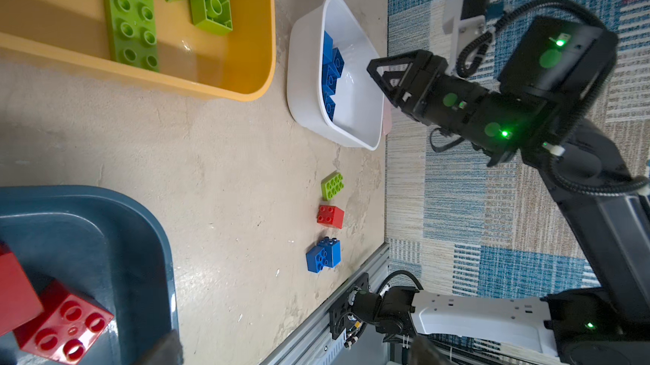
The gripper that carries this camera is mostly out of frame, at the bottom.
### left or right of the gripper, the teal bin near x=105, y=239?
left

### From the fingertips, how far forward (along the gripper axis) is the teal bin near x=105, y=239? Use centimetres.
10 cm

